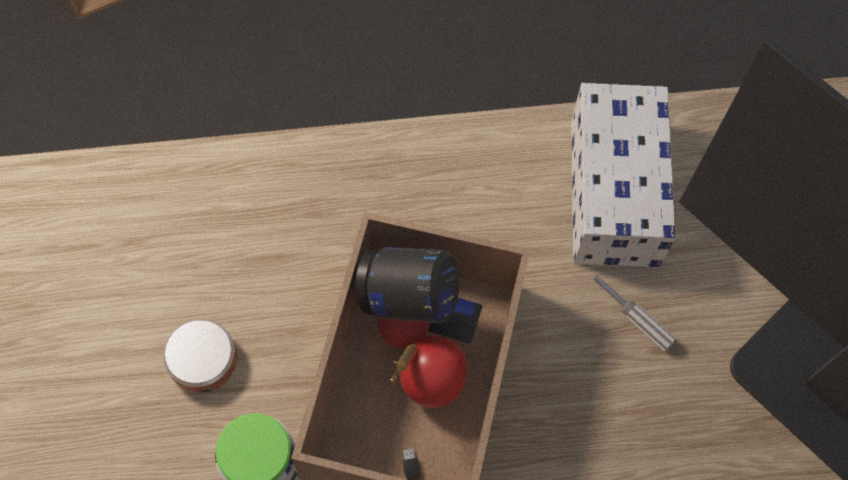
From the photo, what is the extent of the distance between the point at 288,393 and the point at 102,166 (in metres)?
0.401

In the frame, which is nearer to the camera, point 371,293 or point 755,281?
point 371,293

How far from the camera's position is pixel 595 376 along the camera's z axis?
1.331m

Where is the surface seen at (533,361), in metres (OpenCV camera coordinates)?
(0.134, 0.149, 1.338)

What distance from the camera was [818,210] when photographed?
1111 millimetres

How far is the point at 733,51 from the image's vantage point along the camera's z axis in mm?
2354

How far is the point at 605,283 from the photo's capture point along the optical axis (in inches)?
53.74

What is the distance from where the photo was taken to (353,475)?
3.835 feet

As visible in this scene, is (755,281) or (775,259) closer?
(775,259)

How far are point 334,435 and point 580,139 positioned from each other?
0.477 m

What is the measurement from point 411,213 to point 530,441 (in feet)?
1.084

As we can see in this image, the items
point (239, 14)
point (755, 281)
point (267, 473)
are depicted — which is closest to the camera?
point (267, 473)

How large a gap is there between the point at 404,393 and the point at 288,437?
7.30 inches

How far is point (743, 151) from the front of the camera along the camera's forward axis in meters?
1.144

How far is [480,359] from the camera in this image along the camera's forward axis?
1.335 meters

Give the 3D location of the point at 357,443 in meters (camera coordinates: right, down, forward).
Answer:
(-0.079, 0.241, 1.292)

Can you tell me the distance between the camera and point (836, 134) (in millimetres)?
1011

